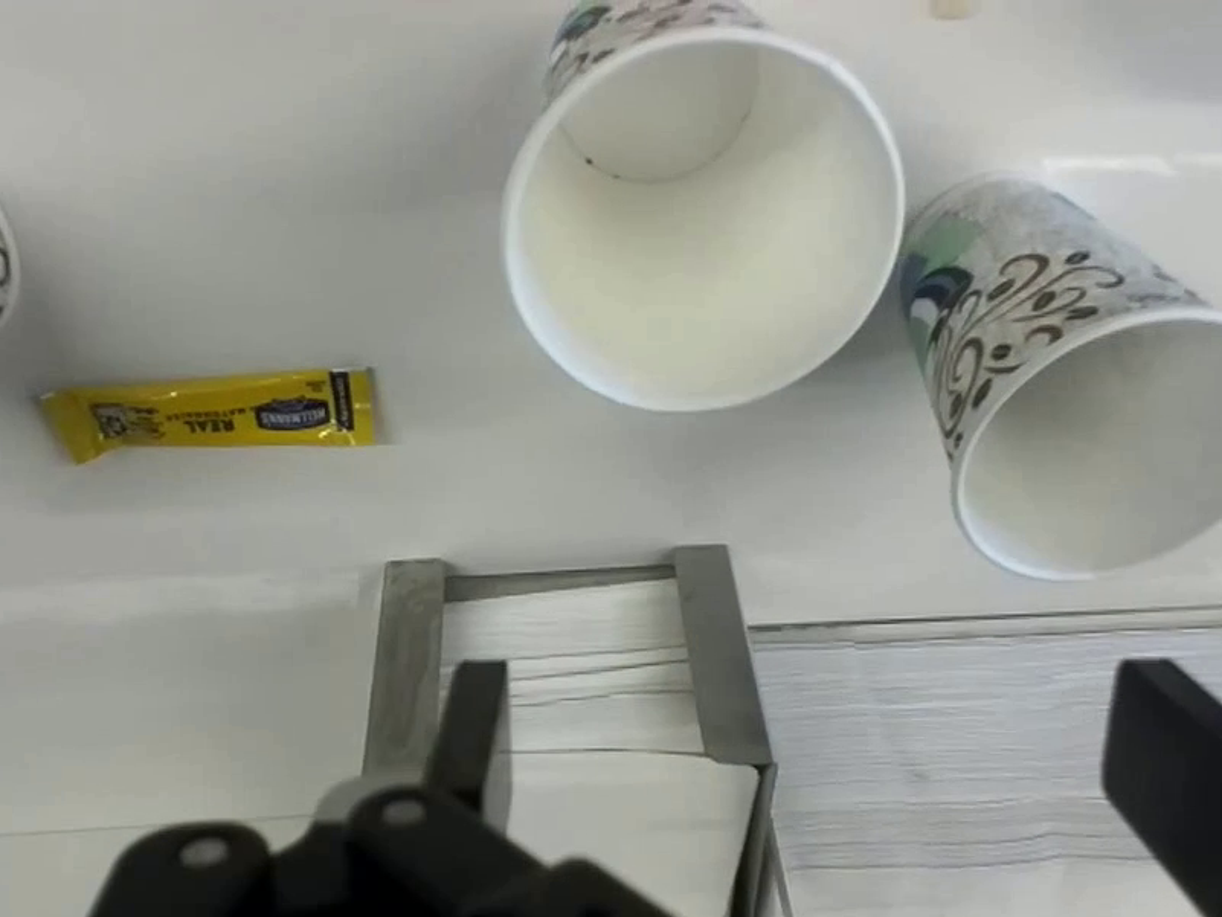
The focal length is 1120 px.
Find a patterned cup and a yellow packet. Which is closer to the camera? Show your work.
Patterned cup: pixel (1109, 386), depth: about 35.6 cm
Yellow packet: pixel (255, 409), depth: about 39.3 cm
Comparison: 35.6 < 39.3
Answer: patterned cup
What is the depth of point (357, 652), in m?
0.49
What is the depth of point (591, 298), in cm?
29.2
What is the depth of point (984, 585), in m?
0.49
